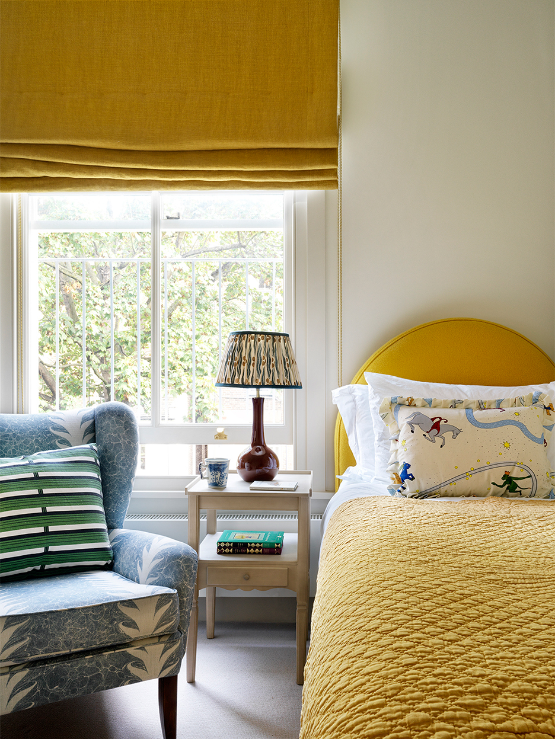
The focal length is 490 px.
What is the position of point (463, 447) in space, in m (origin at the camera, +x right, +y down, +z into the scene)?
(0.59, 0.25, 1.58)

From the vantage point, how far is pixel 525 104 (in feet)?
6.97

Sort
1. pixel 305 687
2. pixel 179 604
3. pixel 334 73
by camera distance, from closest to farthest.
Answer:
pixel 305 687 < pixel 179 604 < pixel 334 73

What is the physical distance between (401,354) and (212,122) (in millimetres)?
1259

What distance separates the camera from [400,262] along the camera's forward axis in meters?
2.16

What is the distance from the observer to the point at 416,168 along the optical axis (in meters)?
2.15

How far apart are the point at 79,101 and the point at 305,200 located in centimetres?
105

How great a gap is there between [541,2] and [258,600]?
9.27 feet

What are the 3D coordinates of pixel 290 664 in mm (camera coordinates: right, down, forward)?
(48, 1068, 1788)

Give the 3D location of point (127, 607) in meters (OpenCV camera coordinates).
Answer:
(-0.39, 0.62, 1.28)

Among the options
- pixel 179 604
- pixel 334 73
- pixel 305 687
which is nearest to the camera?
pixel 305 687

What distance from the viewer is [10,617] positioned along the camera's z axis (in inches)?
46.9

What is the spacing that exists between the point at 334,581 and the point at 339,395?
1032 millimetres

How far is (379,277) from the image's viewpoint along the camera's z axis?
2164 mm

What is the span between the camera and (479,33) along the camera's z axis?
2.11 meters

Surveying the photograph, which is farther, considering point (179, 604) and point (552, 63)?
point (552, 63)

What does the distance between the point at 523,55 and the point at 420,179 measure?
67 centimetres

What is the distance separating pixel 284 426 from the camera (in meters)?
2.26

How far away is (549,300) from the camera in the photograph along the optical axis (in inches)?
84.3

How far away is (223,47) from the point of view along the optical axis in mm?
2072

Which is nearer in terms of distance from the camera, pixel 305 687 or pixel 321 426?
pixel 305 687

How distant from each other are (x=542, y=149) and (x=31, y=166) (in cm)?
222

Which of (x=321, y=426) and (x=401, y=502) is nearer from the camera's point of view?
(x=401, y=502)
